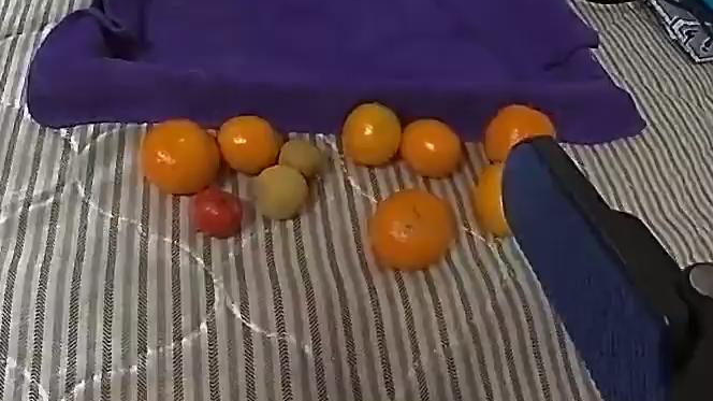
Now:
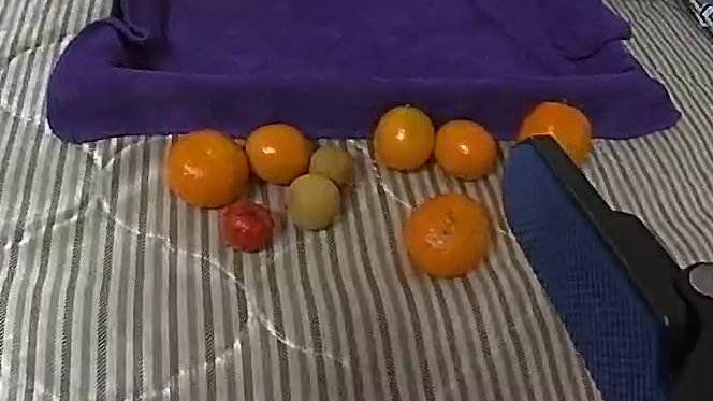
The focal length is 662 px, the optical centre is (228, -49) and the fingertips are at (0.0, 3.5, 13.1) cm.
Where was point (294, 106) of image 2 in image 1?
[271, 102]
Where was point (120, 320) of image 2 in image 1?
[92, 300]
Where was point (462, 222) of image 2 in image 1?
[426, 217]
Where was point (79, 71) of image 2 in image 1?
[60, 59]
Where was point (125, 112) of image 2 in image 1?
[104, 101]
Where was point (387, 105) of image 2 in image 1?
[356, 102]
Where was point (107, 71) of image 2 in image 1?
[88, 61]
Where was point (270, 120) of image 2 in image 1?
[242, 112]
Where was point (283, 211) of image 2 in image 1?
[251, 200]
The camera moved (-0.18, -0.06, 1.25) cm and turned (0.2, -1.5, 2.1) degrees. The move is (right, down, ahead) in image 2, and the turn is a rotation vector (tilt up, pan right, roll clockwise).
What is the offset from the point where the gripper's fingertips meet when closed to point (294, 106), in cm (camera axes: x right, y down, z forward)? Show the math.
In image 1: (271, 102)
Lens distortion: small
With the camera's turn undone = (271, 102) rotated by (-0.2, 1.5, -2.1) degrees = (294, 103)
Parallax in y = 103 − 106 = -3 px, too small to triangulate
Estimated depth ≈ 35.3 cm
Right of the camera ≈ 3.6 cm
Down from the camera ≈ 8.5 cm
Offset = (right, down, depth) − fingertips = (3.6, 8.5, 35.3) − (0.0, 3.5, 13.1) = (3.6, 5.0, 22.2) cm
Would the fingertips close on that exact spot? no
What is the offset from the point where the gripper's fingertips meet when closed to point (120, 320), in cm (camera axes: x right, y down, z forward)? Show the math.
In image 1: (92, 300)
Lens distortion: too large to triangulate
Estimated depth ≈ 26.4 cm
Right of the camera ≈ -4.9 cm
Down from the camera ≈ 16.8 cm
Offset = (right, down, depth) − fingertips = (-4.9, 16.8, 26.4) − (0.0, 3.5, 13.1) = (-4.9, 13.3, 13.3) cm
Would the fingertips close on that exact spot? no
